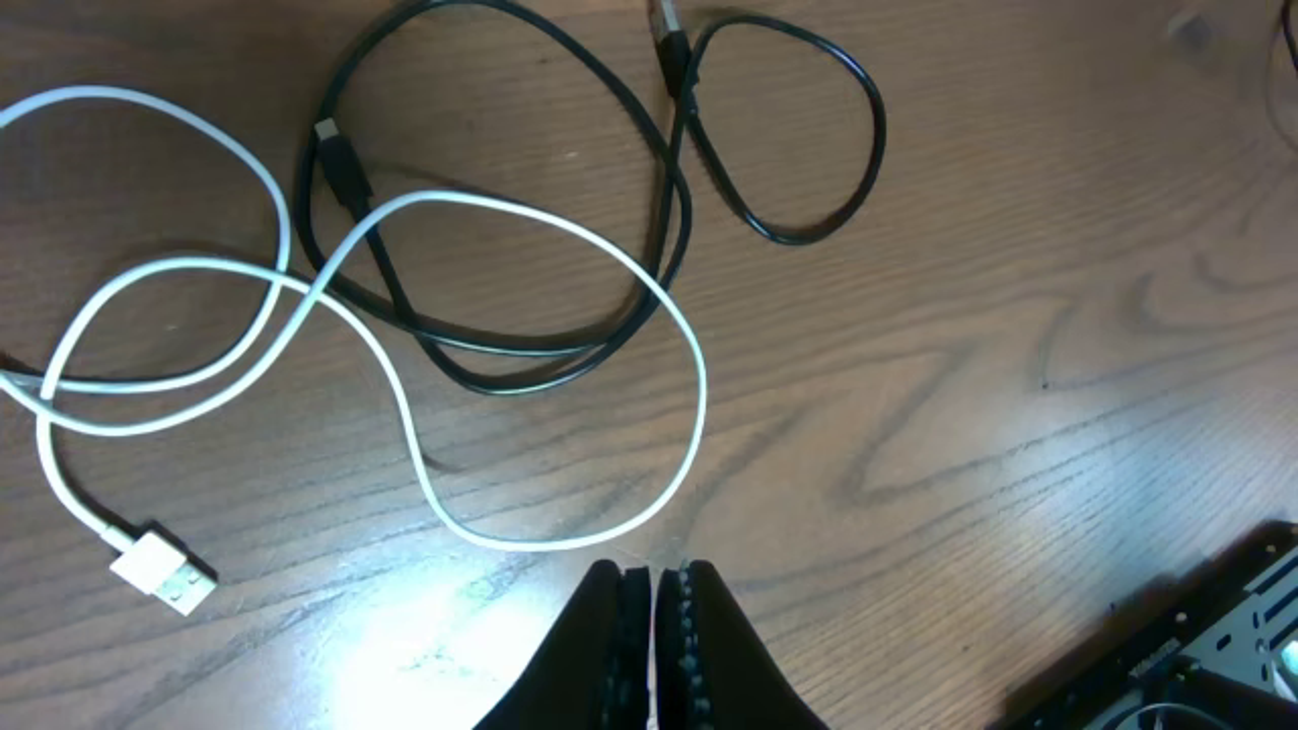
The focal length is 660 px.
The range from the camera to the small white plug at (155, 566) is 20 cm.
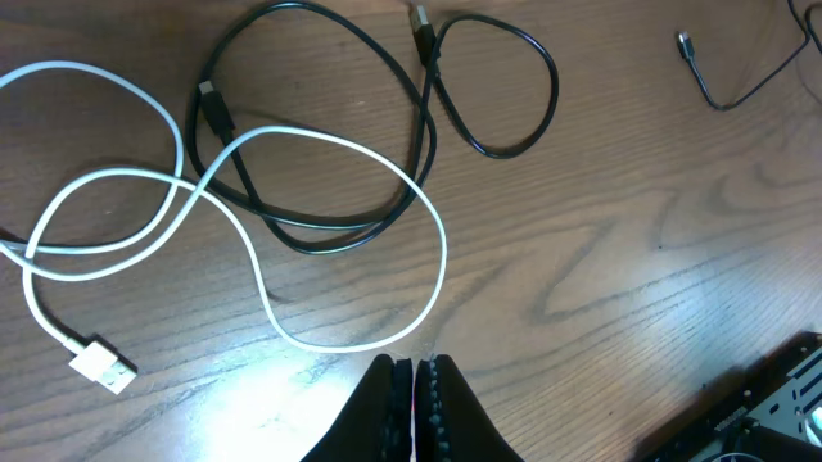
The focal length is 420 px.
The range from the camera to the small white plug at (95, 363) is 20 cm.
